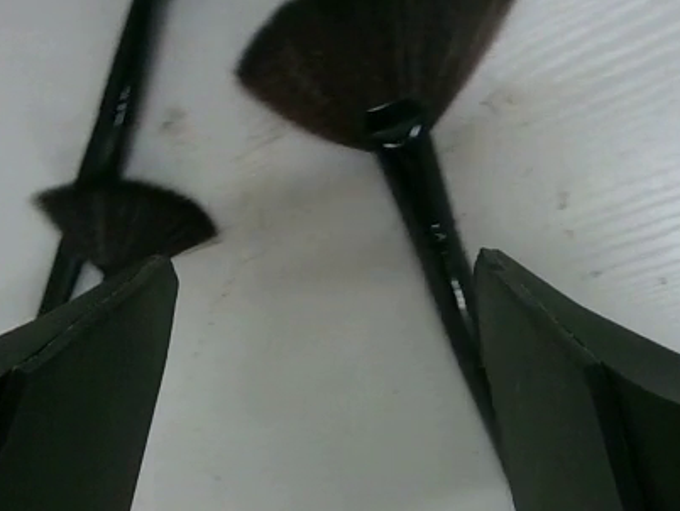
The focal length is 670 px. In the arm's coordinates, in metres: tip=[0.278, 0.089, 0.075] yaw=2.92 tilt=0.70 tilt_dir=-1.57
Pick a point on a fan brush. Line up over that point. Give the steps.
Fan brush: pixel (124, 222)
Spot straight below the gripper: (363, 210)
Error right in the image ≈ -0.073 m
Error up in the image ≈ -0.004 m
Image right, in the arm's axes = (cos(yaw), sin(yaw)) = (cos(2.92), sin(2.92)) = (-0.976, 0.220)
Image up, in the arm's axes = (-sin(yaw), cos(yaw)) = (-0.220, -0.976)
Move = error right × image right + error up × image up = -0.073 × (-0.976, 0.220) + (-0.004) × (-0.220, -0.976) = (0.072, -0.012) m
Target = tip + move = (0.278, 0.089) + (0.072, -0.012) = (0.350, 0.077) m
Length of the move = √(0.072² + (-0.012)²) = 0.073 m
Lined up to begin with (within 0.02 m)? 0.073 ≥ 0.02, so no
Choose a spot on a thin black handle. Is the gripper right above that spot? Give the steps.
Thin black handle: pixel (398, 126)
Spot straight below the gripper: (363, 210)
Error right in the image ≈ 0.013 m
Error up in the image ≈ 0.026 m
Image right, in the arm's axes = (cos(yaw), sin(yaw)) = (cos(2.92), sin(2.92)) = (-0.976, 0.220)
Image up, in the arm's axes = (-sin(yaw), cos(yaw)) = (-0.220, -0.976)
Move = error right × image right + error up × image up = 0.013 × (-0.976, 0.220) + 0.026 × (-0.220, -0.976) = (-0.018, -0.023) m
Target = tip + move = (0.278, 0.089) + (-0.018, -0.023) = (0.260, 0.066) m
Length of the move = √((-0.018)² + (-0.023)²) = 0.029 m
Lined up (within 0.02 m)? 0.029 ≥ 0.02, so no
